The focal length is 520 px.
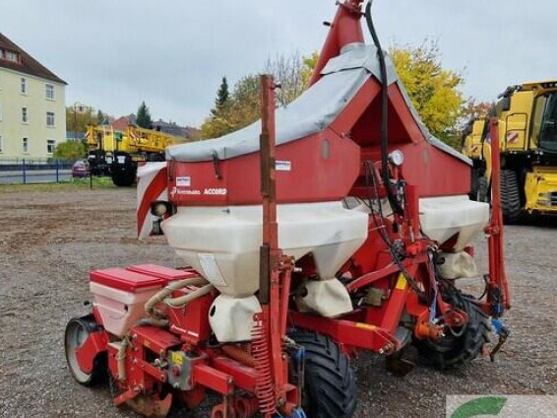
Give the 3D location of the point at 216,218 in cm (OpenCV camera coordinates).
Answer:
(-30, 5, 254)

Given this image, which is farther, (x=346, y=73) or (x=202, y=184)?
(x=346, y=73)

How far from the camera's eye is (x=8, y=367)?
3984 mm

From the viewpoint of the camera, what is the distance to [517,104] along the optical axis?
12.3 m

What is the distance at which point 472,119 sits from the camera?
5.34 metres

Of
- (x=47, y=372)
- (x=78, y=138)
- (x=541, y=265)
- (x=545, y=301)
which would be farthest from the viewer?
(x=78, y=138)

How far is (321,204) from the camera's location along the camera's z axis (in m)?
2.78

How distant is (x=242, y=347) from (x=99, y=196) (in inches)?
730

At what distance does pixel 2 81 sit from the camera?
41979 millimetres

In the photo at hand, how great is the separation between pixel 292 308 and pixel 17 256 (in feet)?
22.0

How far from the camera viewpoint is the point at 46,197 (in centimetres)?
1939

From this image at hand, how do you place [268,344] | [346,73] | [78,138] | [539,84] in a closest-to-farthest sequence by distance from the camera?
[268,344], [346,73], [539,84], [78,138]

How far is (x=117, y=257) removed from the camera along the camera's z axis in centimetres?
828

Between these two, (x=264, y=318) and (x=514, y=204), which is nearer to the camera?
(x=264, y=318)

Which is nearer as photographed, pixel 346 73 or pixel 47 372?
pixel 346 73

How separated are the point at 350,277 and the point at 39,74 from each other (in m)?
48.9

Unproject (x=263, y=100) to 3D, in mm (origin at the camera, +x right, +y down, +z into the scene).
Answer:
(-67, -475, 2305)

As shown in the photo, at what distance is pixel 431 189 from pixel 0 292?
17.1ft

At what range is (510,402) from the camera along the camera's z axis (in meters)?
3.45

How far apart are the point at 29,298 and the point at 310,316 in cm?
428

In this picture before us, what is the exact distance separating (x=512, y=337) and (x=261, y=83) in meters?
3.66

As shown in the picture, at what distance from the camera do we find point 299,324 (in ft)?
10.1

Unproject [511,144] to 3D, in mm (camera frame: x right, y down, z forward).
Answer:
(5420, -1496, 12222)
